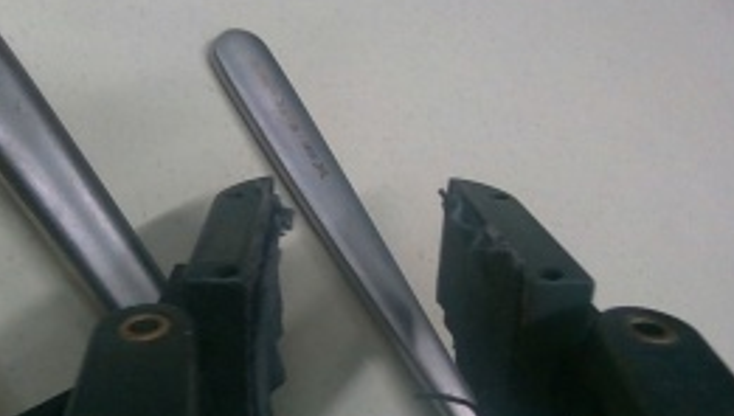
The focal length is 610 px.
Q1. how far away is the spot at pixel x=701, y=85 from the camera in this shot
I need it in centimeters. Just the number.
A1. 22.1

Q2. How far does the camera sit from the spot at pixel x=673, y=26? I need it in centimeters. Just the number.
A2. 23.0

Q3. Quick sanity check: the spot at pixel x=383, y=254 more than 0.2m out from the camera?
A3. Nope.

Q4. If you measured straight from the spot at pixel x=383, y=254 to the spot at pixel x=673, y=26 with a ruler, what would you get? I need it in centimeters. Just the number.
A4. 16.7

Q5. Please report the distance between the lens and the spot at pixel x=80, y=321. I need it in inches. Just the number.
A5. 3.5

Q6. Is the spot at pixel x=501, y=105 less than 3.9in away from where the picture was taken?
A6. Nope.

